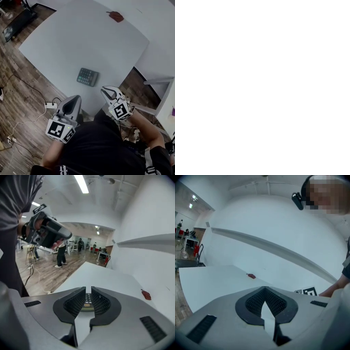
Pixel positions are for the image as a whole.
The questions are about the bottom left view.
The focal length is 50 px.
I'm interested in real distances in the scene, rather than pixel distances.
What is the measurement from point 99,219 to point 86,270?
2.351 metres

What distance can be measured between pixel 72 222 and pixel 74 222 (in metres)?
0.086

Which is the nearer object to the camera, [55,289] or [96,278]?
[96,278]

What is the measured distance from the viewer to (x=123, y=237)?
1231mm

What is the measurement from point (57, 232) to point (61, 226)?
2.2cm

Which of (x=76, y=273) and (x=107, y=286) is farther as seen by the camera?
(x=76, y=273)

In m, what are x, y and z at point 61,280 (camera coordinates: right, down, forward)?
(-0.734, 0.517, 1.340)

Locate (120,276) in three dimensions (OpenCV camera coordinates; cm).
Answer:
(49.4, 21.6, 68.2)

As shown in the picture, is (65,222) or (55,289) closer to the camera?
(55,289)

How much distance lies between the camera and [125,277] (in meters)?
0.684

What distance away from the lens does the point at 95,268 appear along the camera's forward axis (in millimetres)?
783

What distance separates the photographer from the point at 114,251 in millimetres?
1970

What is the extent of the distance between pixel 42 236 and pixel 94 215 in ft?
8.787

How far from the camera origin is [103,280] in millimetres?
545

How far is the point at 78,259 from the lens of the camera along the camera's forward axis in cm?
306.1

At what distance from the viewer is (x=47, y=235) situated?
13.5 cm

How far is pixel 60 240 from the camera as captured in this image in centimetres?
16.0

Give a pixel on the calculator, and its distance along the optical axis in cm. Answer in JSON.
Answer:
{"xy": [87, 302], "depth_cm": 26.8}
